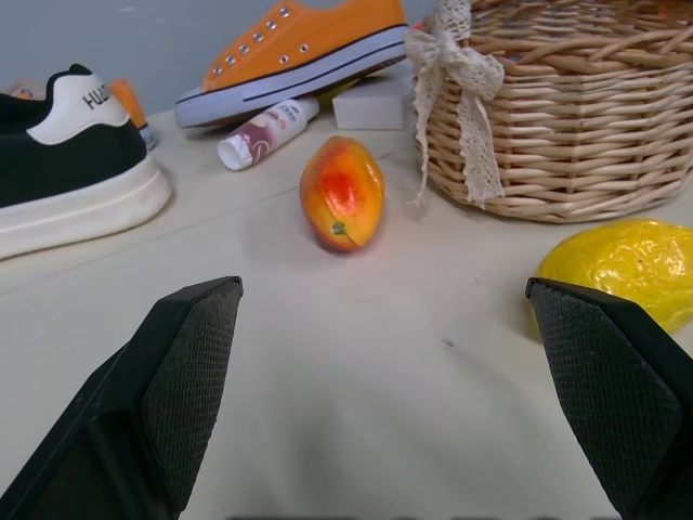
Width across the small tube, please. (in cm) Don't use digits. three centimetres
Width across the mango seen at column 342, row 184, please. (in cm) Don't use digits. five centimetres
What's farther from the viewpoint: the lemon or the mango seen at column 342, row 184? the mango
